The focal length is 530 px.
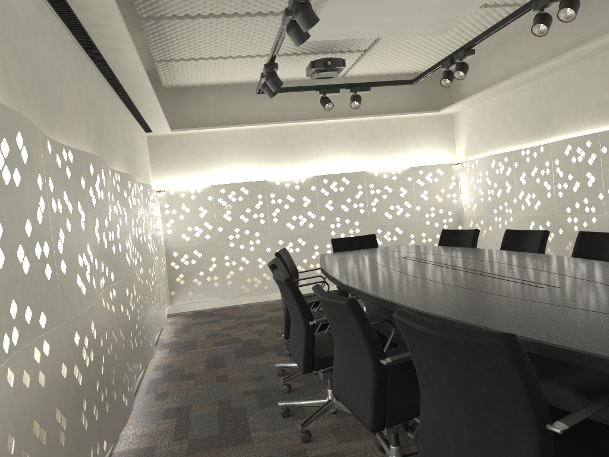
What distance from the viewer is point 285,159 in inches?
245

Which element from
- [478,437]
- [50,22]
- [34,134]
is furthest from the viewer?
[50,22]

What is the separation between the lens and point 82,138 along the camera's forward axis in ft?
8.70

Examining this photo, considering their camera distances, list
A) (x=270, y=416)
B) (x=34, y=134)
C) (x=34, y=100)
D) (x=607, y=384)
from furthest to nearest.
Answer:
(x=270, y=416), (x=34, y=100), (x=34, y=134), (x=607, y=384)

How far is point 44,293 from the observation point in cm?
164

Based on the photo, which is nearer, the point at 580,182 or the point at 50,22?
the point at 50,22

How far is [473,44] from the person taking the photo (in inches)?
144

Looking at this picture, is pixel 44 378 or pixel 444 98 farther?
pixel 444 98

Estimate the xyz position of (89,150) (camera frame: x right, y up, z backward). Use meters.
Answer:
(-1.13, 0.41, -2.77)

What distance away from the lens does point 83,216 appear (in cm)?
248

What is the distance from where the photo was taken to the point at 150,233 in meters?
4.59

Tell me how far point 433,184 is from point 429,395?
5208mm

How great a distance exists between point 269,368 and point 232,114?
3.45m

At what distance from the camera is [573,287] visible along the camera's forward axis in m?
1.99

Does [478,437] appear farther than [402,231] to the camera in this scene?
No

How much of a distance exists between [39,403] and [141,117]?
372cm

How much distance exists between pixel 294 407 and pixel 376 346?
1283 mm

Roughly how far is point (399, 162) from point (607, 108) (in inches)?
105

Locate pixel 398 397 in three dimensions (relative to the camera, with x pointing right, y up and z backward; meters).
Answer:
(0.32, -0.58, -1.81)

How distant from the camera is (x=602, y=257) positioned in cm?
291

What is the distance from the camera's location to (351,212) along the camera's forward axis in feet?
20.5

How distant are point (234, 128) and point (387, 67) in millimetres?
1824

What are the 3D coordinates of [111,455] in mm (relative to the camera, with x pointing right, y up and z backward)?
(-900, -1059, -2461)
